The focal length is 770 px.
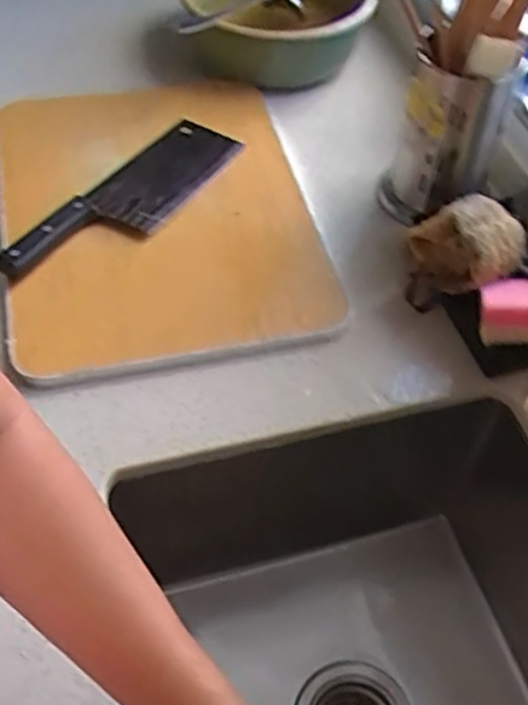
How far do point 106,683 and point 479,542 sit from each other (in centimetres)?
47.3

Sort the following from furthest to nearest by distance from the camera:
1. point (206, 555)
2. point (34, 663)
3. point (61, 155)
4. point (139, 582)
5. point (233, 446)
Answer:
point (61, 155) > point (206, 555) > point (233, 446) > point (34, 663) > point (139, 582)

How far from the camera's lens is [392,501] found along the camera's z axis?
31.67 inches

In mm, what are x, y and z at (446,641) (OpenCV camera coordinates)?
(188, 298, 783)

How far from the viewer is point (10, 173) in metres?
0.856

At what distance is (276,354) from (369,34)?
56.8 cm

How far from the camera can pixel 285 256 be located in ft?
2.470

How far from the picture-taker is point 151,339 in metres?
0.683

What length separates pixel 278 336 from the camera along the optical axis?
2.261 feet

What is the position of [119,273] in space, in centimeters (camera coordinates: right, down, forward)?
(-13.5, -7.3, 72.3)

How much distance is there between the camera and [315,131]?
2.906ft

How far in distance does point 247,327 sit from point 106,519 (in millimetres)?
306

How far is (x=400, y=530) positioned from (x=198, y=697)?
0.476 m

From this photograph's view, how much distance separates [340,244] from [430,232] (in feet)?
0.425

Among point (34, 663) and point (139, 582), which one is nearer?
point (139, 582)

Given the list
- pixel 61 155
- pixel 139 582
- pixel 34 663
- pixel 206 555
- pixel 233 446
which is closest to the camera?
pixel 139 582

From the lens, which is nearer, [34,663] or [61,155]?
[34,663]

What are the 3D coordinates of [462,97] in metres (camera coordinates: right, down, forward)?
(0.178, -0.229, 0.688)

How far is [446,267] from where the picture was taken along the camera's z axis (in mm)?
678

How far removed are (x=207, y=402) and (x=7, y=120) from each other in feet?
1.471

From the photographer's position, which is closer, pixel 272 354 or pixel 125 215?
pixel 272 354

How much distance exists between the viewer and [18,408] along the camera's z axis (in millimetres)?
406

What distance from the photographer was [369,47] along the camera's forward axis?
3.380ft
